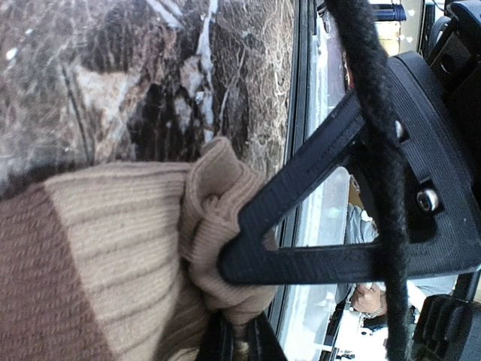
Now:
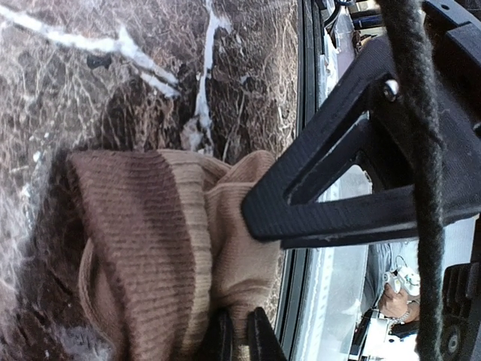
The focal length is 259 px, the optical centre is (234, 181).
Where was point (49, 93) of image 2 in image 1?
out of view
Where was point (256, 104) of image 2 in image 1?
[255, 63]
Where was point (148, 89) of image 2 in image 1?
[151, 13]
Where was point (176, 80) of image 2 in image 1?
[180, 13]
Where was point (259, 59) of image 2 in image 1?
[260, 19]
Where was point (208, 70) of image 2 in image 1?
[213, 14]
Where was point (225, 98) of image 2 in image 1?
[226, 47]
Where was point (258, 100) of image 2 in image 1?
[257, 59]
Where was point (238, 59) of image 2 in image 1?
[241, 13]
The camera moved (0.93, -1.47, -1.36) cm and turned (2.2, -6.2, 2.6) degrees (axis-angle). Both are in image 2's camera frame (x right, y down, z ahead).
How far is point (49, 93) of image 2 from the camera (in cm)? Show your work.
Same point in image 1: out of view, so can't triangulate
Estimated depth ≈ 5.2 cm
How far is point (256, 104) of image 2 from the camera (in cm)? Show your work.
Same point in image 1: (255, 63)
Lens distortion: too large to triangulate
Estimated depth ≈ 13.6 cm
